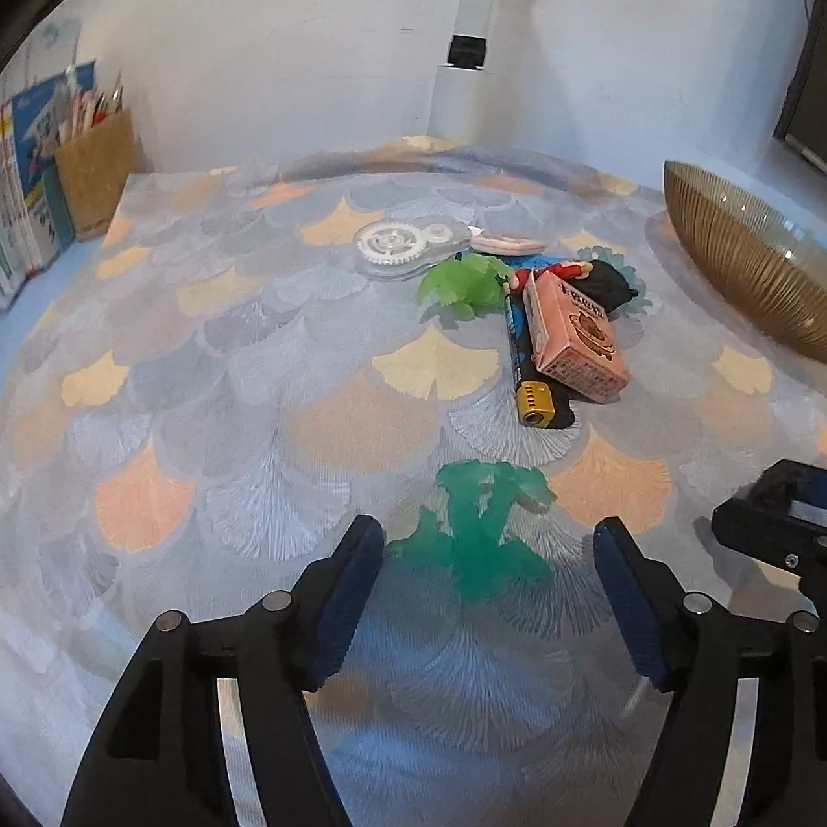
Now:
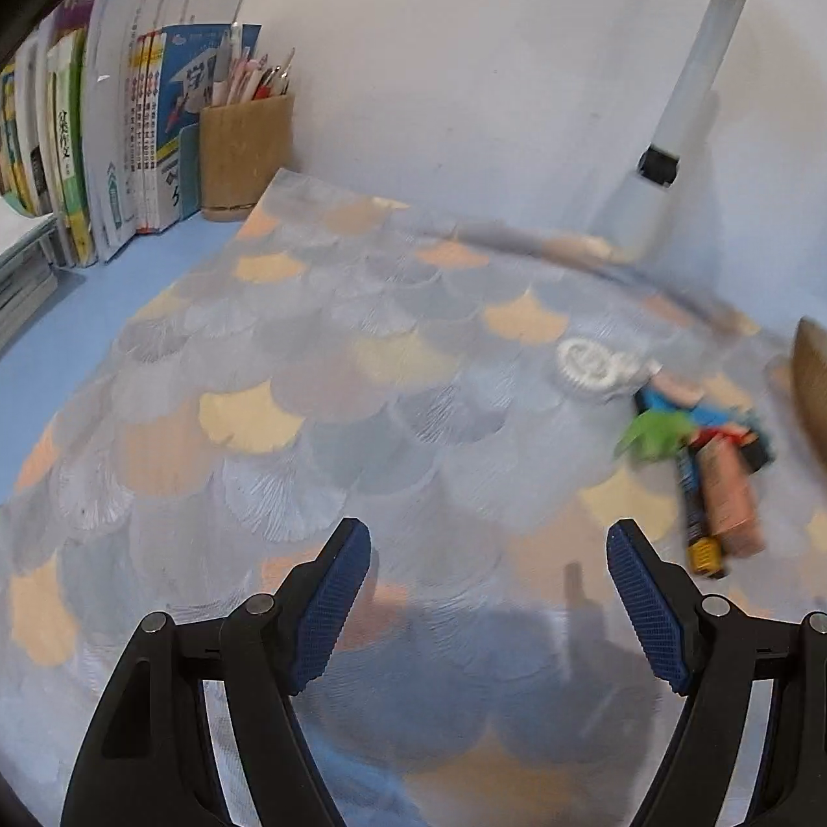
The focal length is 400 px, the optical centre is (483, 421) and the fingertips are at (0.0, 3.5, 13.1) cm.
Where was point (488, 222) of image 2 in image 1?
[309, 155]
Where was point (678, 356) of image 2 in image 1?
[516, 219]
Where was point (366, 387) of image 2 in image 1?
[181, 324]
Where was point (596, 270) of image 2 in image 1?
[423, 166]
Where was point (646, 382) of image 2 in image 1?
[463, 245]
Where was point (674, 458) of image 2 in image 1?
[498, 310]
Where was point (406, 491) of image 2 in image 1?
[199, 397]
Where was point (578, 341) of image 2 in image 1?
[384, 226]
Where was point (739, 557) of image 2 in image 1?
[593, 402]
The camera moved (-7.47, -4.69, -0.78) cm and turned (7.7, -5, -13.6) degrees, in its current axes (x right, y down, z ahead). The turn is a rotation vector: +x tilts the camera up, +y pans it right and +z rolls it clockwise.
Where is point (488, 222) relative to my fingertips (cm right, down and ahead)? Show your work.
Same point in image 1: (309, 155)
Lens distortion: too large to triangulate
Estimated depth ≈ 30.6 cm
Right of the camera ≈ 0.3 cm
Down from the camera ≈ -16.6 cm
From the fingertips = (right, down, depth) − fingertips = (0.3, -16.6, 30.6) − (0.0, 3.5, 13.1) = (0.3, -20.1, 17.5) cm
Would closing now pinch that exact spot? no
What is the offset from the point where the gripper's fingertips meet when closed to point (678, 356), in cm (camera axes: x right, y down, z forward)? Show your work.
Same point in image 1: (516, 219)
Lens distortion: too large to triangulate
Estimated depth ≈ 28.0 cm
Right of the camera ≈ 15.0 cm
Down from the camera ≈ -5.0 cm
From the fingertips = (right, down, depth) − fingertips = (15.0, -5.0, 28.0) − (0.0, 3.5, 13.1) = (15.0, -8.5, 14.9) cm
Would closing now pinch that exact spot? no
